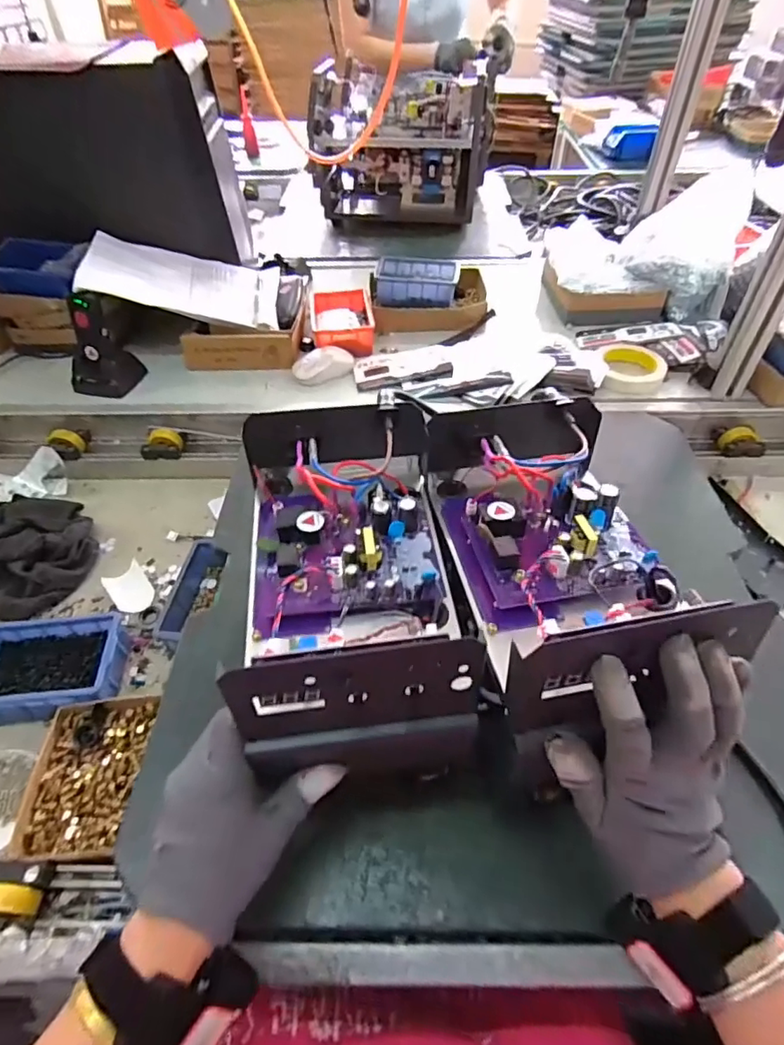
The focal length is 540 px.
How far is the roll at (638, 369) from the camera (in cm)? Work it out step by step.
Endpoints: (606, 365), (667, 365)
Actual size ≈ 9.3 cm
Size in the image = 667 − 606 = 61 px
Depth = focal length × actual size ÷ size in the image = 540 × 9.3 ÷ 61 = 82.3 cm
